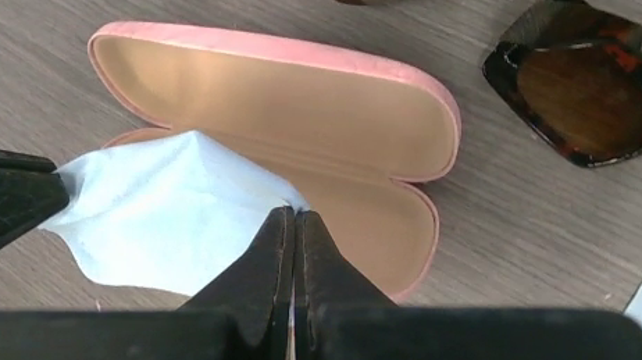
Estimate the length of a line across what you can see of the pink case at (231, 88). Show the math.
Physical size ≈ 14.3 cm
Edge pixels: (112, 24), (422, 192)
Size in the image = sqrt((422 - 112)^2 + (192 - 24)^2) = 353 px
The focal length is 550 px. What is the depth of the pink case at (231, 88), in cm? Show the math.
Distance from the camera = focal length * physical size / size in the image = 550 * 14.3 / 353 = 22.3 cm
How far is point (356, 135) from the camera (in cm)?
22.0
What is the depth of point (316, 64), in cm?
18.8
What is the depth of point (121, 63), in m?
0.240
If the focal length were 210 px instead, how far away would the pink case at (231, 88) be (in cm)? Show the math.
Distance from the camera = focal length * physical size / size in the image = 210 * 14.3 / 353 = 8.5 cm
